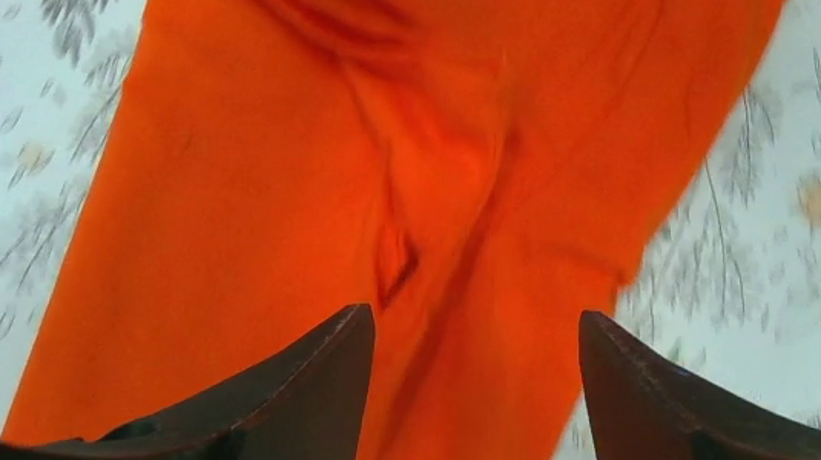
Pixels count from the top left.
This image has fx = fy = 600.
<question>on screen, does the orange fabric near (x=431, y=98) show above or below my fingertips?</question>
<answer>above</answer>
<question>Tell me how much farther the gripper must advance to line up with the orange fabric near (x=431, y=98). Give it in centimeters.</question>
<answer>9.9 centimeters</answer>
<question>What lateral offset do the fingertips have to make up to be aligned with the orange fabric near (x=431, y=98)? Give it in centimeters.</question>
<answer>left: 1.6 centimeters</answer>
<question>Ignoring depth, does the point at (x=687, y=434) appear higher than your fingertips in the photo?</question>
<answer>no</answer>
